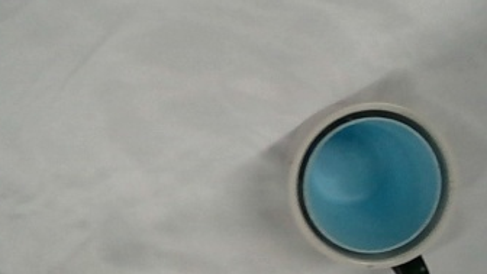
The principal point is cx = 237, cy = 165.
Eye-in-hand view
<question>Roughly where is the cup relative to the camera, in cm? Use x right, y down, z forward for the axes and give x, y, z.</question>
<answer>[9.1, 1.1, 38.6]</answer>
